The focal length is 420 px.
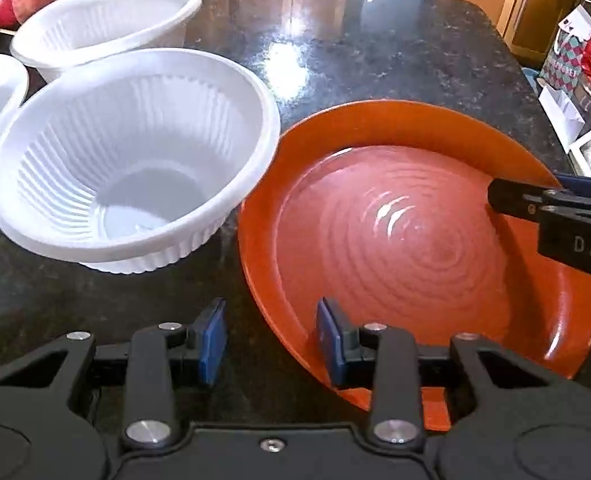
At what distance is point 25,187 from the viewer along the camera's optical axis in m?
0.148

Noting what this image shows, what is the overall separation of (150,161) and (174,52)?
0.199 ft

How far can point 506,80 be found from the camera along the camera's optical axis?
1.017ft

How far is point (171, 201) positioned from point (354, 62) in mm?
185

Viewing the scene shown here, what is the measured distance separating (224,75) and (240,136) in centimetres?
3.4

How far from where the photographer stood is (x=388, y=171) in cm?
21.5

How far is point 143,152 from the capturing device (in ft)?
0.684

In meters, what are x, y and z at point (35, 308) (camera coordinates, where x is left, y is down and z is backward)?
(0.117, 0.033, -0.162)

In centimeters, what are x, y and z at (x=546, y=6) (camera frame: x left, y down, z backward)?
(-149.1, -132.7, -184.3)

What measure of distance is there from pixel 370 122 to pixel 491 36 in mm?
253

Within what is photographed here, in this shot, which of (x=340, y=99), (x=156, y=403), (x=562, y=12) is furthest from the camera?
(x=562, y=12)

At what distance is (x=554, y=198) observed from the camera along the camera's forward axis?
16.3 centimetres

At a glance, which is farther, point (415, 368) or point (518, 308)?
point (518, 308)

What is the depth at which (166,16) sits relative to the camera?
0.241 metres

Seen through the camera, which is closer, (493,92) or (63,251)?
(63,251)

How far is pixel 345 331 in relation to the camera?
0.111 metres

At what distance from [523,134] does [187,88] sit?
235 millimetres

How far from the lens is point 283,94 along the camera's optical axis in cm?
26.7

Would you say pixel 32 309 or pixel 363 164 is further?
pixel 363 164

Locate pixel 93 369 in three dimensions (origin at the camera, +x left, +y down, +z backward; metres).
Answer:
(0.046, 0.030, -0.085)

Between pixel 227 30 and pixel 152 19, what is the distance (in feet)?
0.266

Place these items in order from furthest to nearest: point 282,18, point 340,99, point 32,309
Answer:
point 282,18 > point 340,99 > point 32,309

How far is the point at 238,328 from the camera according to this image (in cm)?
16.9
